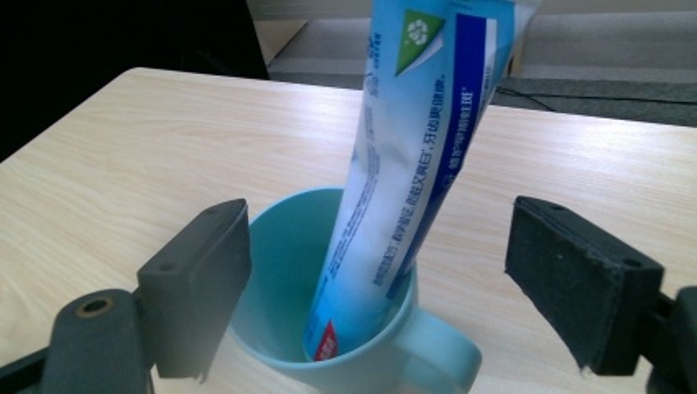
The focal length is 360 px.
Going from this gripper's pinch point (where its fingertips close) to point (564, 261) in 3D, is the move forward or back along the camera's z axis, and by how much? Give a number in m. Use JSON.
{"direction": "back", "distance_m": 0.037}

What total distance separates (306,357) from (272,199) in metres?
0.163

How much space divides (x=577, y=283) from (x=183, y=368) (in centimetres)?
8.0

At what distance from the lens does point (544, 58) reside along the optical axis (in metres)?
1.327

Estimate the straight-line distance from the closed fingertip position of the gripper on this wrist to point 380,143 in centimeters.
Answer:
2.4

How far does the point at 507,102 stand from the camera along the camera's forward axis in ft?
4.057

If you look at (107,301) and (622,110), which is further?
(622,110)

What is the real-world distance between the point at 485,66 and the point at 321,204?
0.358ft

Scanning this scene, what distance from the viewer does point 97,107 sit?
521 millimetres

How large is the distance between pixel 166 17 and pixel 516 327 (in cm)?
139.5

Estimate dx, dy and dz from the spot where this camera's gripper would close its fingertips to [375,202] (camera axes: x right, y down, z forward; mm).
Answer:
(1, -4, 17)

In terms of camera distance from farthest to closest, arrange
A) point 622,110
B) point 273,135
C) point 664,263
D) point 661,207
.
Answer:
point 622,110, point 273,135, point 661,207, point 664,263

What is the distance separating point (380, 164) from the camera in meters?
0.123

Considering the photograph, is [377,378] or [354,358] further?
[377,378]

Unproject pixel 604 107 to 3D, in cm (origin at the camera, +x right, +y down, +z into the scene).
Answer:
(80.9, -28.1, 111.9)

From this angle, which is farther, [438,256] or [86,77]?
[86,77]

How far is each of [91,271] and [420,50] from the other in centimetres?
35.1

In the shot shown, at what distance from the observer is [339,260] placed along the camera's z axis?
152mm

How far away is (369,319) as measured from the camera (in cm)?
14.9

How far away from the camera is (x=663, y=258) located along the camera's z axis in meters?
0.219

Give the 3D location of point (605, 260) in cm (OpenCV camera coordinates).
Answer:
(4.7, 1.2, 6.5)

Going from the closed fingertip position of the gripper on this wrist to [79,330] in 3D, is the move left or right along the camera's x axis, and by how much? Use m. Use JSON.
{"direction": "left", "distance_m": 0.051}

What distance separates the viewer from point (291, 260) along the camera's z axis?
0.650 ft

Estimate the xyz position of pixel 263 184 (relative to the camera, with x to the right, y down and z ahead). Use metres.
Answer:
(-0.080, -0.011, 0.340)

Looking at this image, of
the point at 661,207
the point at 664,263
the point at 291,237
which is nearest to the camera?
the point at 291,237

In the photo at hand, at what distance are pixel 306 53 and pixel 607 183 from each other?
178.0 centimetres

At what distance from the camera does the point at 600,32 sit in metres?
1.342
